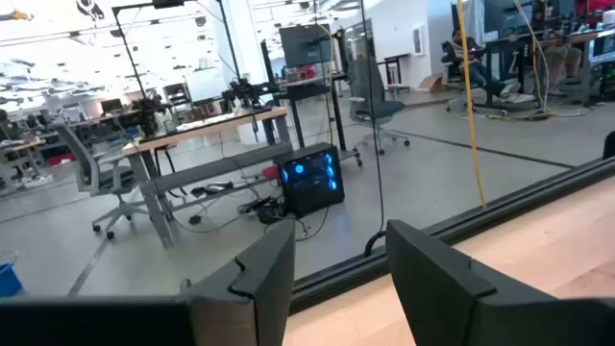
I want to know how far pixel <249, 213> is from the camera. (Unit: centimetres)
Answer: 276.8
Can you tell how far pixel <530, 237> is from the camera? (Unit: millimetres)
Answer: 384
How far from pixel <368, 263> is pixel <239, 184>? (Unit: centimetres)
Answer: 256.9
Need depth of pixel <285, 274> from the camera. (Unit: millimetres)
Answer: 86
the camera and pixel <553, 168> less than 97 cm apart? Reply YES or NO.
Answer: NO.
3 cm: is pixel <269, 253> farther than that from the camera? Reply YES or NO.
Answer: YES.
